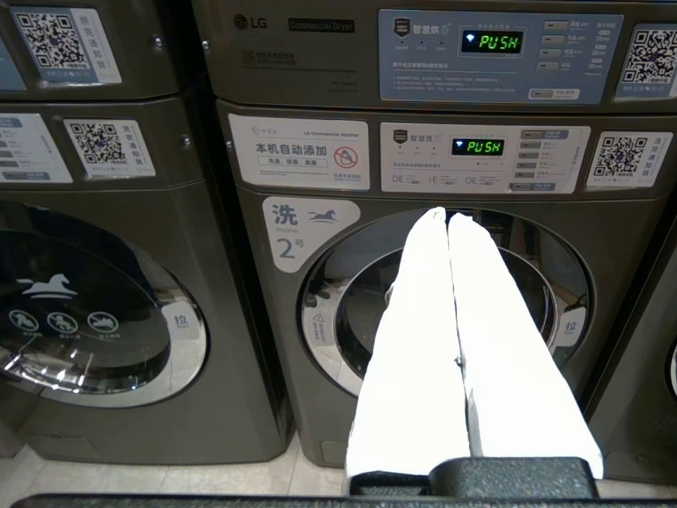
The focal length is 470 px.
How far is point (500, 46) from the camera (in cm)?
54.5
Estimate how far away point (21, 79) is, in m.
0.58
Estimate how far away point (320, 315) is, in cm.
84.8
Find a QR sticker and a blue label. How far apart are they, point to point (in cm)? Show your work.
QR sticker: pixel (108, 140), depth ≈ 63.7 cm
Blue label: pixel (458, 57), depth ≈ 55.2 cm
Difference in the image plane ≈ 47.8 cm
Depth difference = 63.7 - 55.2 = 8.5 cm
Total distance = √(difference in the image plane² + depth difference²) = √(47.8² + 8.5²) = 48.5 cm
